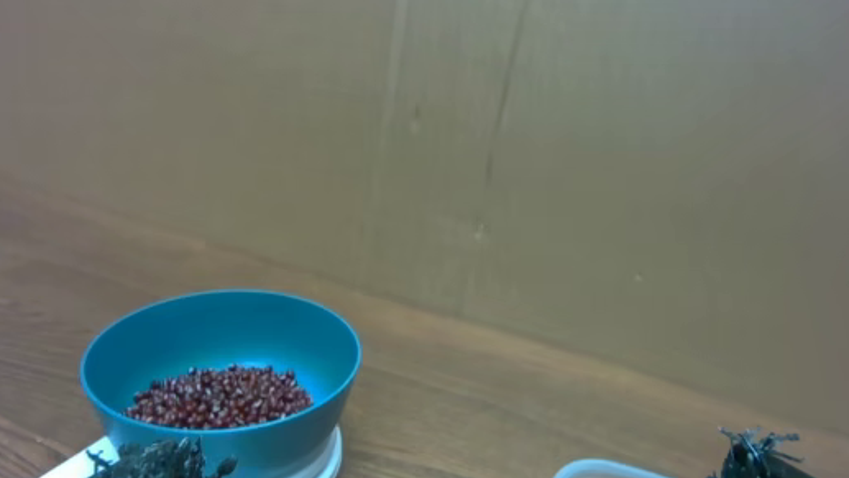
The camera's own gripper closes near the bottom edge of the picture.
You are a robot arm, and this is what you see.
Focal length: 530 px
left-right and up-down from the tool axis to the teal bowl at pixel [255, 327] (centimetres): left by 17.0, down by 14.7
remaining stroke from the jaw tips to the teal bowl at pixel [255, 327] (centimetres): 29.9
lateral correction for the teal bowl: left
